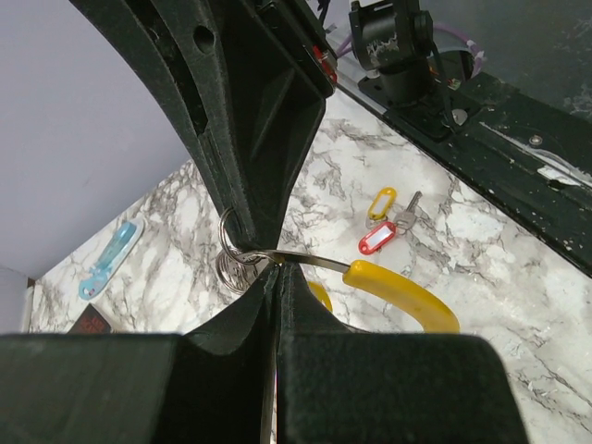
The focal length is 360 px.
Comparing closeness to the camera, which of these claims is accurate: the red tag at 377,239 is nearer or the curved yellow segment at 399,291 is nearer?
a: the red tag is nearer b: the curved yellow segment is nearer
b: the curved yellow segment is nearer
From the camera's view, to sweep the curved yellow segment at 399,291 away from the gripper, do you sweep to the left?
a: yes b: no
b: no
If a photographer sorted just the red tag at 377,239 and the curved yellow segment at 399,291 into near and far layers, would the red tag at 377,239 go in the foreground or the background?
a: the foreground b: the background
b: the background
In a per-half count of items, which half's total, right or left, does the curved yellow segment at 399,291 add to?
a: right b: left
a: right
